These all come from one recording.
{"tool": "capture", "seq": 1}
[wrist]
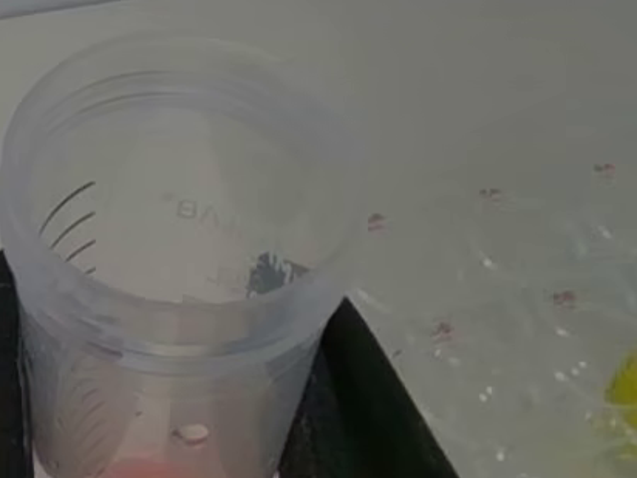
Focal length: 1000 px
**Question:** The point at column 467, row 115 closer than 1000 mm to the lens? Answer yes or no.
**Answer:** Yes

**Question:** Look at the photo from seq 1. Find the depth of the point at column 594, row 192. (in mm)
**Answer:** 413 mm

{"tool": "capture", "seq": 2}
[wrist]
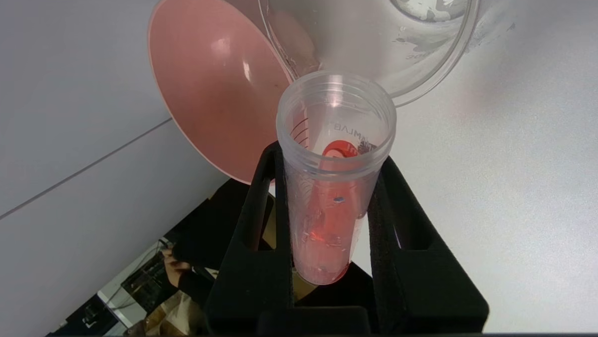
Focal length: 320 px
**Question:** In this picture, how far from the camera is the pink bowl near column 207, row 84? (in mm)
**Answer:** 285 mm

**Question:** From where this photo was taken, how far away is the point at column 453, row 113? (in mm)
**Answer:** 219 mm

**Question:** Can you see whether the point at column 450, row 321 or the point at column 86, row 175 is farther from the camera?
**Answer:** The point at column 86, row 175

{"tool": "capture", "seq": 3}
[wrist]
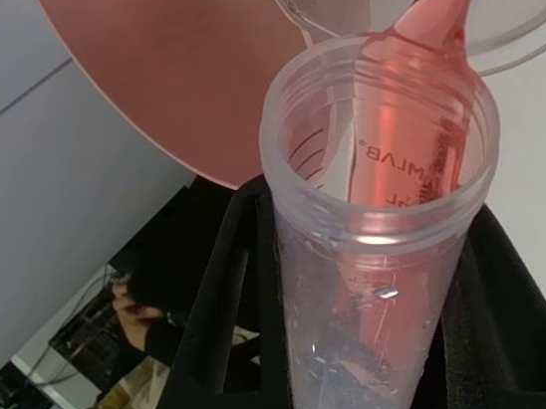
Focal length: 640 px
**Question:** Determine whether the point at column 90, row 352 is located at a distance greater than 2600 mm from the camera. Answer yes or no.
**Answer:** No

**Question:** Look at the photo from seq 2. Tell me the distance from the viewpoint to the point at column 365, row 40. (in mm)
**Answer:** 226 mm

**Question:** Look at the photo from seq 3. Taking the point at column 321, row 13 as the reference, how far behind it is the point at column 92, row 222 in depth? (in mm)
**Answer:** 457 mm

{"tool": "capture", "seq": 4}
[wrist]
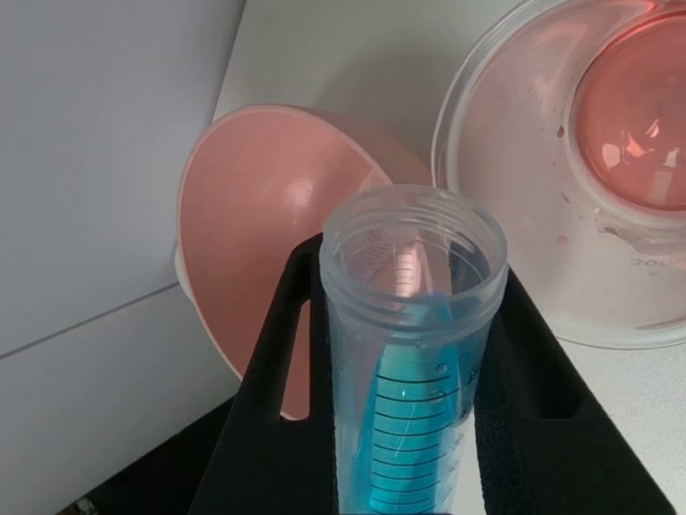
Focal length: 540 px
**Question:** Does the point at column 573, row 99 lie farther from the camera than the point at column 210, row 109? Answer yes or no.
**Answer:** No

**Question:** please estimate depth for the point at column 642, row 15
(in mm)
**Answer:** 189 mm

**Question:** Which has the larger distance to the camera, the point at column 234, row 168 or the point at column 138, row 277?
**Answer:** The point at column 138, row 277

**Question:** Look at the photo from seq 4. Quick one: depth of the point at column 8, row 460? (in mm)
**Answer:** 442 mm

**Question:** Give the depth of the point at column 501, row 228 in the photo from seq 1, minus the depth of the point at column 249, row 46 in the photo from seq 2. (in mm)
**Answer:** 121 mm

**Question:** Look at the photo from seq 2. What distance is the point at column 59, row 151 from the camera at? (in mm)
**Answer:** 316 mm

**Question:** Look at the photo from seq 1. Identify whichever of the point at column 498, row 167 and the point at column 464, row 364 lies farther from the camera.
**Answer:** The point at column 498, row 167

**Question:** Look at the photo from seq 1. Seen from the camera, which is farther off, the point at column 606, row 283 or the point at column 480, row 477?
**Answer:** The point at column 606, row 283

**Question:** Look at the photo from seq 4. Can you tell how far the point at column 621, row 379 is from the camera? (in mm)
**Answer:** 237 mm

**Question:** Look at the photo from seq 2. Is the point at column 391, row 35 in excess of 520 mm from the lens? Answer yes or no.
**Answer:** No

